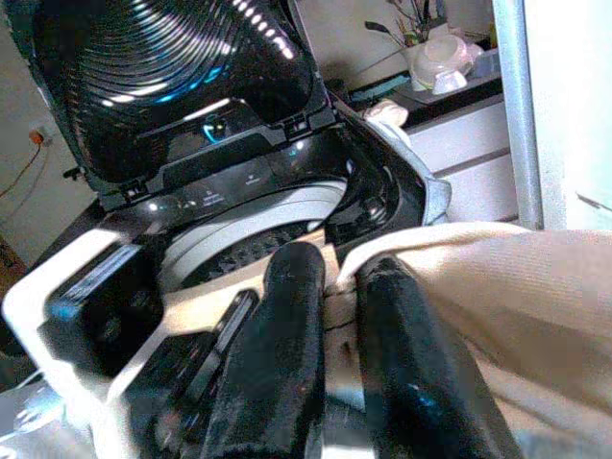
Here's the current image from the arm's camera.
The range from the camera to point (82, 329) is 11.5 centimetres.
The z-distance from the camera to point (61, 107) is 61.8 centimetres.
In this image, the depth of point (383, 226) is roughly 37.5 centimetres.
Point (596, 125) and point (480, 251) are 19.5 centimetres apart.
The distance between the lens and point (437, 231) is 9.4 centimetres.
